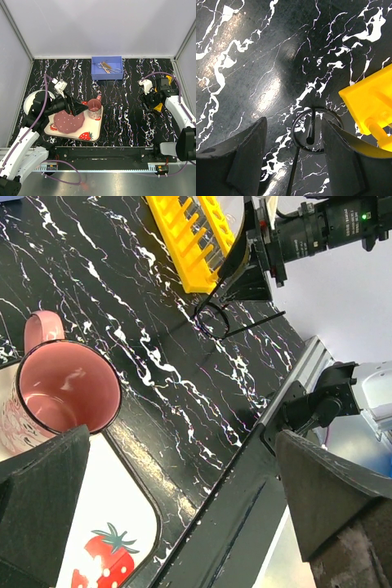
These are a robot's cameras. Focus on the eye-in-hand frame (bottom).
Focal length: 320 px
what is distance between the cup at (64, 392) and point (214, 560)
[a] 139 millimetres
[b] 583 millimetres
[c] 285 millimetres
[c]

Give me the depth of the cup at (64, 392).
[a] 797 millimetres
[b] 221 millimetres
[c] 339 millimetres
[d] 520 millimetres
[c]

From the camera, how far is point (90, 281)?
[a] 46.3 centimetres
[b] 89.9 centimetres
[a]

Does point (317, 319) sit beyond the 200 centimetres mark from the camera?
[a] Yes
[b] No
[b]

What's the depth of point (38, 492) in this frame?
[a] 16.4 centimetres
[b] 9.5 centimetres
[b]

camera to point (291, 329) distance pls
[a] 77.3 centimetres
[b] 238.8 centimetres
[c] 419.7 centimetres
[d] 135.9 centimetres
[a]

